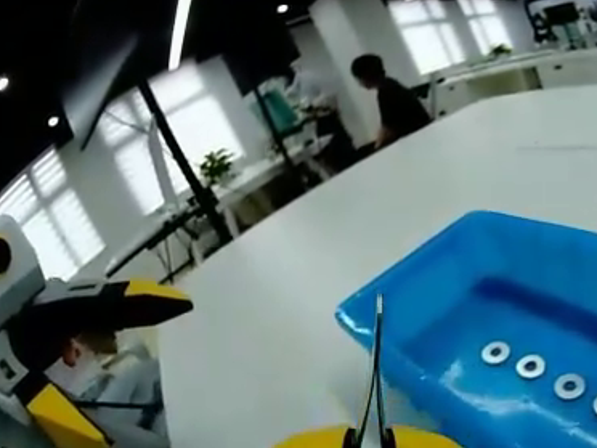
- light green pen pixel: no light green pen visible
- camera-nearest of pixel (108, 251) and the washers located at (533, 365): the washers located at (533, 365)
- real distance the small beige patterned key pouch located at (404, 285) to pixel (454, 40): not found
